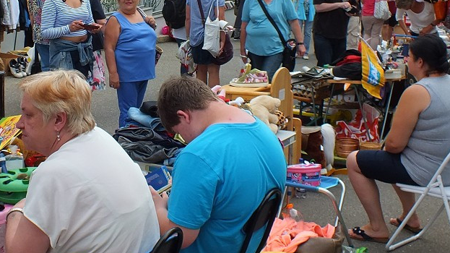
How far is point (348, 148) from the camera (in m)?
6.246
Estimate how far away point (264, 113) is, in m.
5.113
